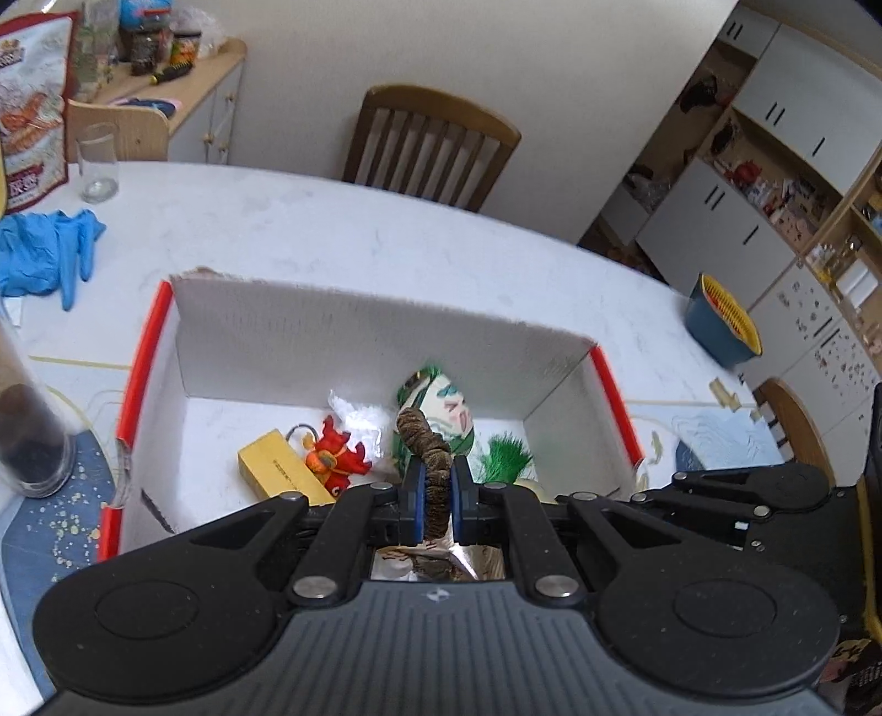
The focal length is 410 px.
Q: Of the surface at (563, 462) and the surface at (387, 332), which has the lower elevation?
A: surface at (563, 462)
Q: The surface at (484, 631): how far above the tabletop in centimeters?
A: 20.0
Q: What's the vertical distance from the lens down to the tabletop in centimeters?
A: 25.6
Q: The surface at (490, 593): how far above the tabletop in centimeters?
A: 19.7
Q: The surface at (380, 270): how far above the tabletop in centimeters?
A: 0.0
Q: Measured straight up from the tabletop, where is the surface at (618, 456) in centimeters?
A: 9.1
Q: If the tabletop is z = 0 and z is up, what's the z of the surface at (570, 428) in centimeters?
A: 5.5
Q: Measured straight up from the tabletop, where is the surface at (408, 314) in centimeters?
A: 10.0
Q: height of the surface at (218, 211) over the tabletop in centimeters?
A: 0.0
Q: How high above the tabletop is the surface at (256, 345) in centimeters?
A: 6.1
